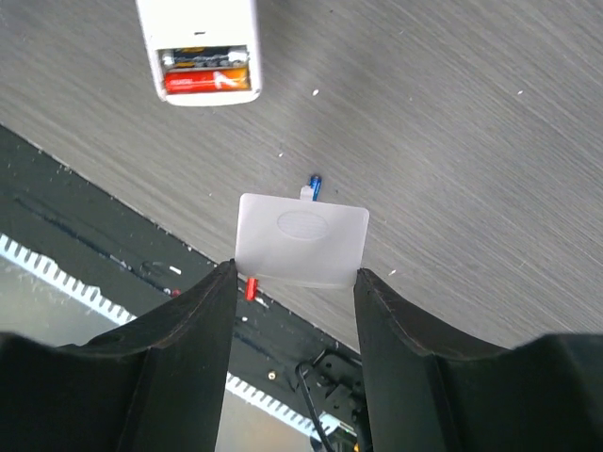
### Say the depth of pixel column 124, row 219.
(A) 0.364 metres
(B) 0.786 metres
A

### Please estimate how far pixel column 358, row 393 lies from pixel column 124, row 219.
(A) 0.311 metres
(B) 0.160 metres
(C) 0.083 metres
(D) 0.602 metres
A

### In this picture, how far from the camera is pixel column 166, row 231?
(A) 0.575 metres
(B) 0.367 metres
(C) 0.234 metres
B

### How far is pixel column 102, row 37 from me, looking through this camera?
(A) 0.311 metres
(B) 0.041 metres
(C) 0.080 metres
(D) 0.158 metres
A

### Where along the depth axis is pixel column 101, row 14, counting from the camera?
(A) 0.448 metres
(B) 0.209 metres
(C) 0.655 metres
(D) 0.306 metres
D

